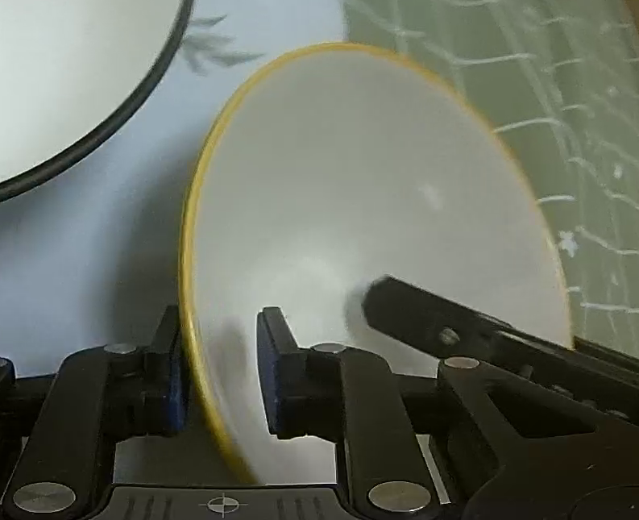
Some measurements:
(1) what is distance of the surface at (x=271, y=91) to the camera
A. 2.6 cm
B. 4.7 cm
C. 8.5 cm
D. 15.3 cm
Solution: D
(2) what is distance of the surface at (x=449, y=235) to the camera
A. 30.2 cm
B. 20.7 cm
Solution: B
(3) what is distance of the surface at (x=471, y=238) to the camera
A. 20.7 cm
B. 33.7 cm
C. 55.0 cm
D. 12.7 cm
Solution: A
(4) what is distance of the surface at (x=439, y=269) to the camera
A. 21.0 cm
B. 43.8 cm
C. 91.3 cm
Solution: A
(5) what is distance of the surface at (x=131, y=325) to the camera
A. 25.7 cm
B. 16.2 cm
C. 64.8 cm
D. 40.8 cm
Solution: B
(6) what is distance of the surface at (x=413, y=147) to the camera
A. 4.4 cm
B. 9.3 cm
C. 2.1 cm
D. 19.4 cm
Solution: D
